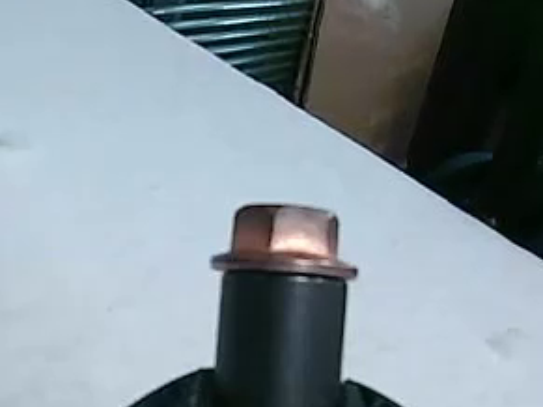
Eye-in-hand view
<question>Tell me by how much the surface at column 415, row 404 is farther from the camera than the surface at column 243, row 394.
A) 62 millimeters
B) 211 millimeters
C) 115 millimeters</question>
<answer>B)</answer>
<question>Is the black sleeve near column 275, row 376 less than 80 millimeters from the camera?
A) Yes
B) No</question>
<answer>B)</answer>
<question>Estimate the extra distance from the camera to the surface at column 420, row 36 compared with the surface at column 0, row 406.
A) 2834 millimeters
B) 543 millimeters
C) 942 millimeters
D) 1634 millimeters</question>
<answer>C)</answer>
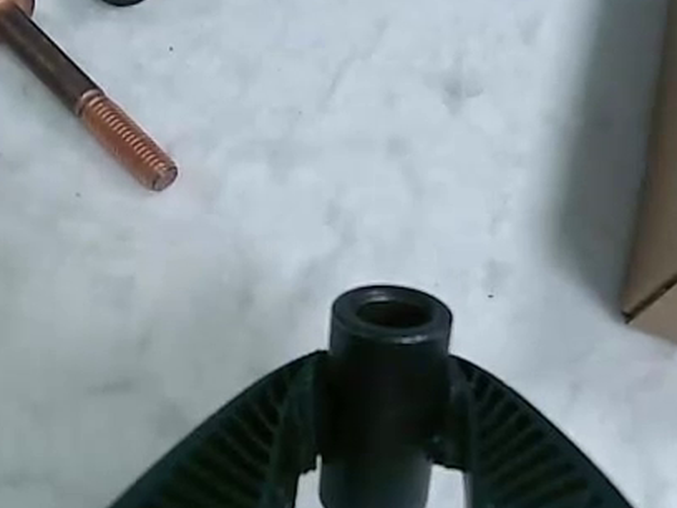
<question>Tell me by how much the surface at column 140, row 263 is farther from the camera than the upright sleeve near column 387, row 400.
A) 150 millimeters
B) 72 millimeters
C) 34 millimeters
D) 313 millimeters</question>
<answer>B)</answer>
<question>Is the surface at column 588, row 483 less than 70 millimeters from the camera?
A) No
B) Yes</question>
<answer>A)</answer>
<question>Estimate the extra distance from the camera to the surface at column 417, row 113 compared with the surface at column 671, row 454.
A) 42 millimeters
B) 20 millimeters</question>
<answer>A)</answer>
